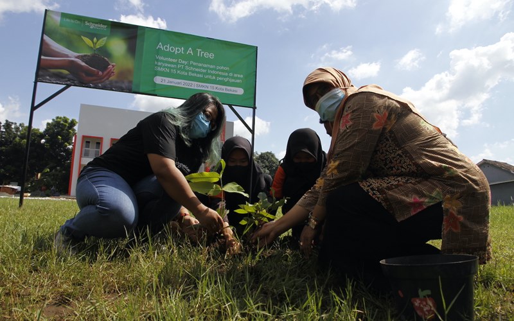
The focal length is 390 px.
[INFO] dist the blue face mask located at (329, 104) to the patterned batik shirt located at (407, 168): 0.50 m
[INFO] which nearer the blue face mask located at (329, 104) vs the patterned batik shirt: the patterned batik shirt
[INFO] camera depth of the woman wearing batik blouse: 1.57 m
